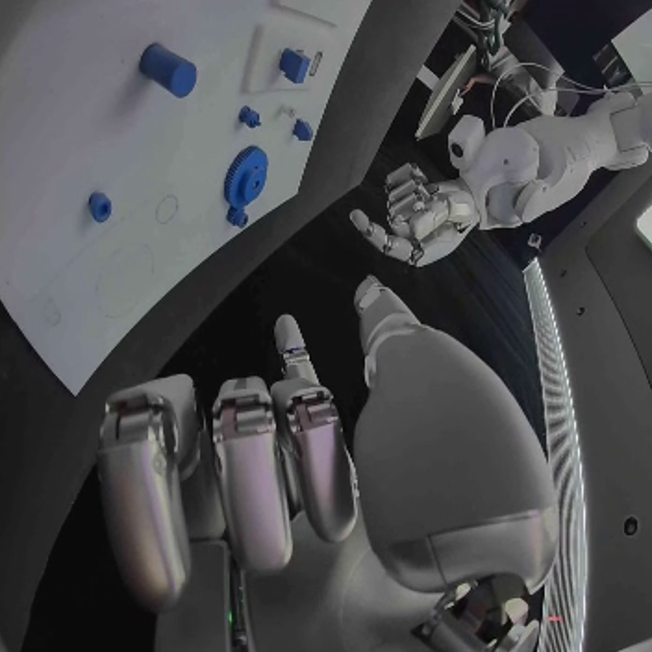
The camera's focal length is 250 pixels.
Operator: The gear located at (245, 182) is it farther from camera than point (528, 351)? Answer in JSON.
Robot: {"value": false}
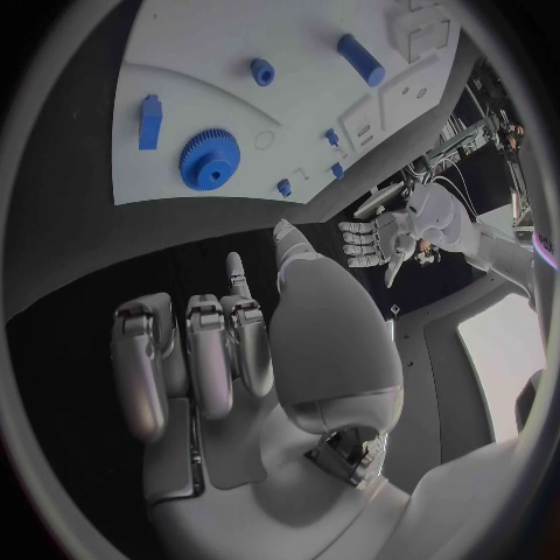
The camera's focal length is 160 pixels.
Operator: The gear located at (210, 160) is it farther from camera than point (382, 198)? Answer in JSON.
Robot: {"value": false}
